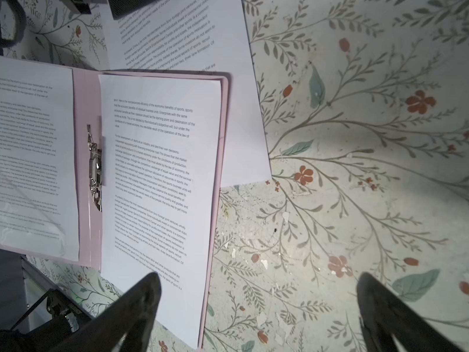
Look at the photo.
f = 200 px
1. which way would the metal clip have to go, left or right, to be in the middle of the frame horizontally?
right
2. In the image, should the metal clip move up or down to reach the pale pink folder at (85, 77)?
up
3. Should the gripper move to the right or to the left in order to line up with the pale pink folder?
left
